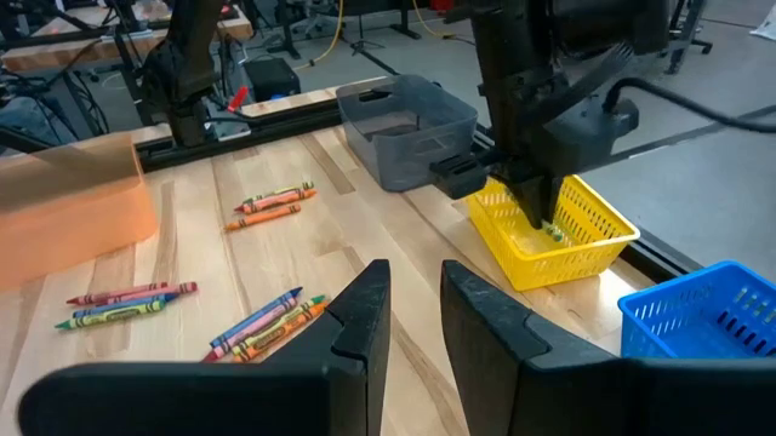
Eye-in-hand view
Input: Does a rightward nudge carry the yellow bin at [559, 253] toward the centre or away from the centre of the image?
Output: away from the centre
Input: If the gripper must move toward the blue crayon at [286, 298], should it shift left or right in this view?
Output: left
